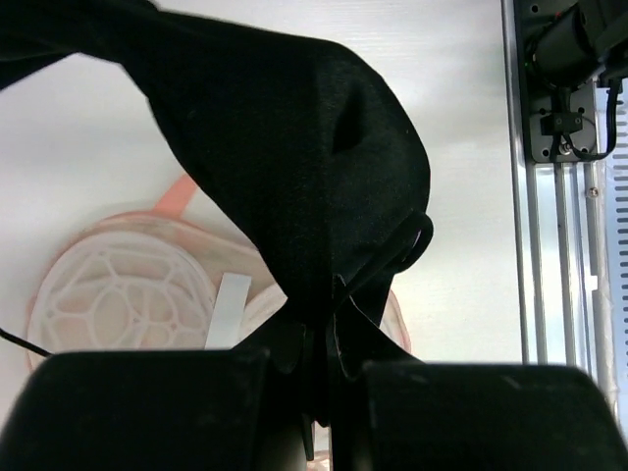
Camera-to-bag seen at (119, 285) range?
32.8 cm
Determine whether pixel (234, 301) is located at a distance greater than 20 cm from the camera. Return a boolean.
True
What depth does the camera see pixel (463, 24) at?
37.0 cm
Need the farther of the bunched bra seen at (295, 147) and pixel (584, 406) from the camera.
The bunched bra seen at (295, 147)
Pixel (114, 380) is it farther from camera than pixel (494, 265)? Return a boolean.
False
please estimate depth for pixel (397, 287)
35.4 cm
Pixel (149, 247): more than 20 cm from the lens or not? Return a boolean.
True
